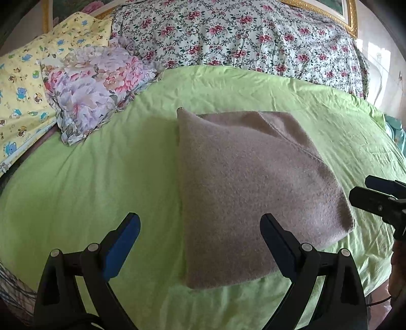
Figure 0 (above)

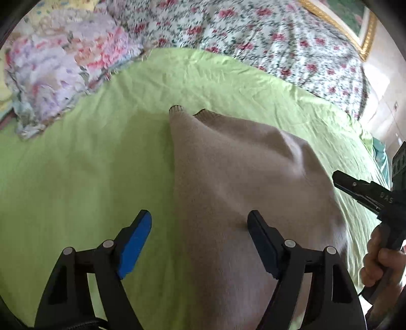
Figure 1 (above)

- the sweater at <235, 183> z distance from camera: 14 centimeters.
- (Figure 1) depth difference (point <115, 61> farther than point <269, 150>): 8 centimeters.
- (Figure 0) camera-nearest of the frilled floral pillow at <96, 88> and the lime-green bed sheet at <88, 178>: The lime-green bed sheet.
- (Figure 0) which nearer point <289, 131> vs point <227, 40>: Point <289, 131>.
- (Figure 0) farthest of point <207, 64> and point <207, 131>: Point <207, 64>.
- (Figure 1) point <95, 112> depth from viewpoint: 22 centimeters.
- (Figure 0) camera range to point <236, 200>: 16 centimeters.
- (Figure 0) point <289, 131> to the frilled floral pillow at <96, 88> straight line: 46 centimeters.
